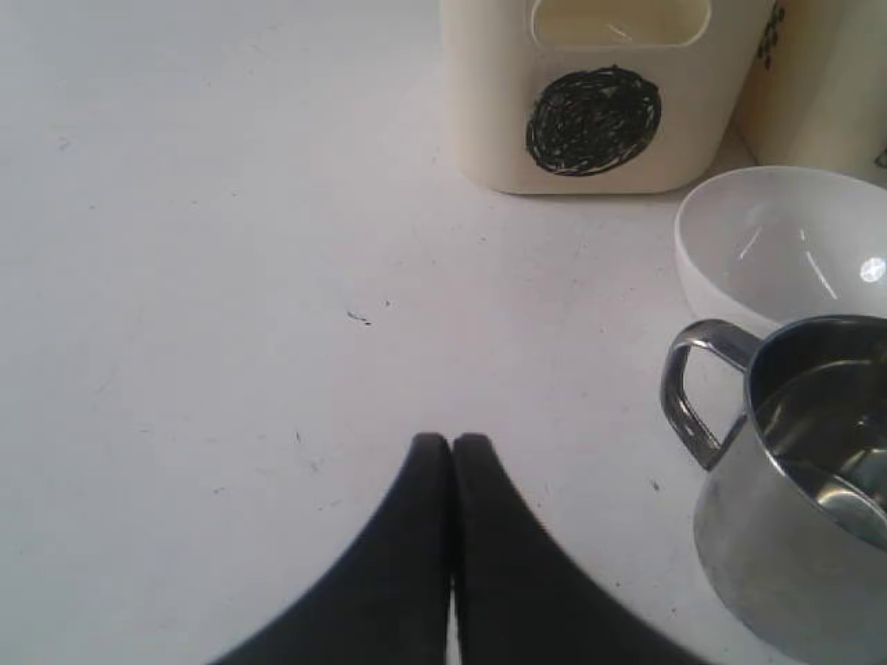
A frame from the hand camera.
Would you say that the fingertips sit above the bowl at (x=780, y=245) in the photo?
no
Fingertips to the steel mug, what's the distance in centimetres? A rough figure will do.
10
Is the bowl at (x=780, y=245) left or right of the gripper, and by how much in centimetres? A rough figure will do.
right by 17
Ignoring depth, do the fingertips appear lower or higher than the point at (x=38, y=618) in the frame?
higher
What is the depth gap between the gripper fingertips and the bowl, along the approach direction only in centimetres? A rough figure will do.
24
